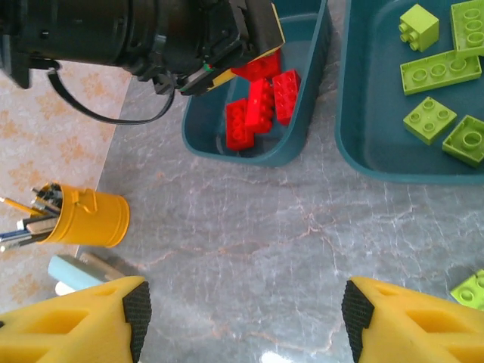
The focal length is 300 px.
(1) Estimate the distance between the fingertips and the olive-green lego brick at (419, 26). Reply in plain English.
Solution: The distance from the fingertips to the olive-green lego brick at (419, 26) is 13 inches.
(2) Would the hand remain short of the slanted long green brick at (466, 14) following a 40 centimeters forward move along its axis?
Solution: no
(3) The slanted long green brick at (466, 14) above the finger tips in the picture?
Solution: Yes.
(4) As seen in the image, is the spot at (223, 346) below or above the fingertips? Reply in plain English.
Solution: In the image, the spot at (223, 346) is below the fingertips.
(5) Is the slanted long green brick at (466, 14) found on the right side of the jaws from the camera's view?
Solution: yes
